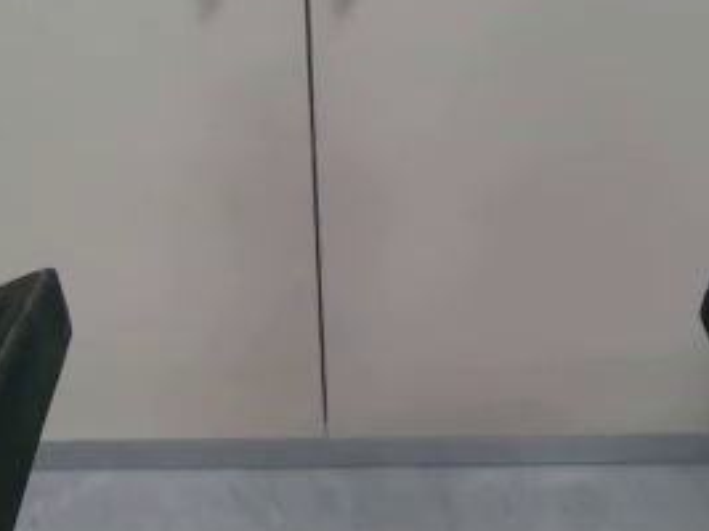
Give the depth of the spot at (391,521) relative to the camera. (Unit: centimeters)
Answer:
85.1
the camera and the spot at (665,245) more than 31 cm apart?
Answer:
Yes.
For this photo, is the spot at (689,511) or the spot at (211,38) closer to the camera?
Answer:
spot at (211,38)
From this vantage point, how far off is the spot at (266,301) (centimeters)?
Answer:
66.5
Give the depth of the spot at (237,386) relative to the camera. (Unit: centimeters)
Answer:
73.1
